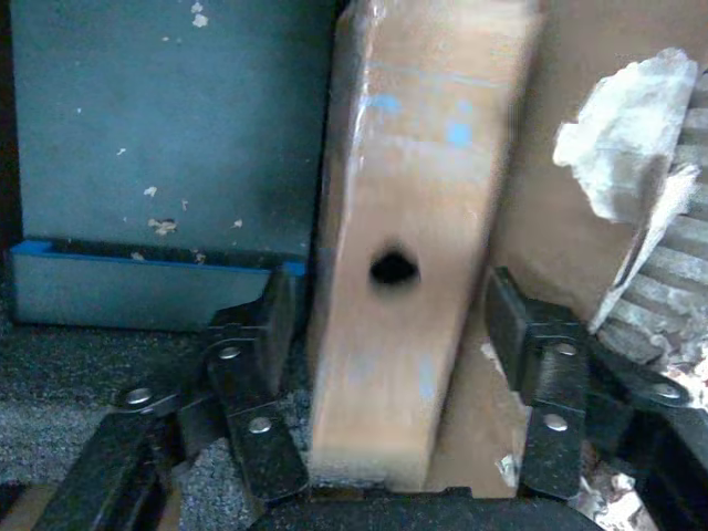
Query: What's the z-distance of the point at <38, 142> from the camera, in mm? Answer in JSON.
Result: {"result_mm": 307}
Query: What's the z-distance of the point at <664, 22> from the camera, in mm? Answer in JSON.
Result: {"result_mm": 113}
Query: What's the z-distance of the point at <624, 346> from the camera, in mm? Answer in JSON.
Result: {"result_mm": 124}
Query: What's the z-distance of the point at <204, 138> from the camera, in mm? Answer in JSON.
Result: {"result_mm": 315}
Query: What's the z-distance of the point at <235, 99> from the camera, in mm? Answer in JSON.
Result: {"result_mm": 309}
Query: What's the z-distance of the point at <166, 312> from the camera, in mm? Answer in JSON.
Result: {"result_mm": 313}
